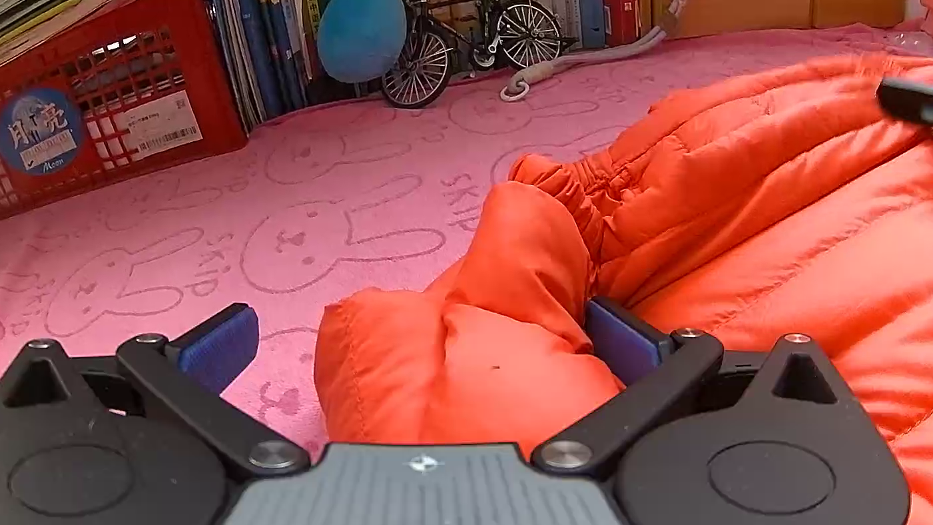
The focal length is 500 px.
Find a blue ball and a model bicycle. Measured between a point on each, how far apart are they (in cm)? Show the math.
Blue ball: pixel (362, 26), depth ≈ 33.7 cm
Model bicycle: pixel (521, 32), depth ≈ 39.4 cm
Offset across the image ≈ 12.5 cm
Depth offset = 39.4 - 33.7 = 5.7 cm
Total distance = √(offset across the image² + depth offset²) = √(12.5² + 5.7²) = 13.7 cm
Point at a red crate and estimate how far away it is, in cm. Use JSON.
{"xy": [122, 65], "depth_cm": 31.8}
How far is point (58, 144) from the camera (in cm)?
33.4
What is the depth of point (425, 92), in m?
0.361
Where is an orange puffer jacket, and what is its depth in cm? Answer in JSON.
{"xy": [762, 206], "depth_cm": 12.3}
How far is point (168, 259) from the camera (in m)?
0.244
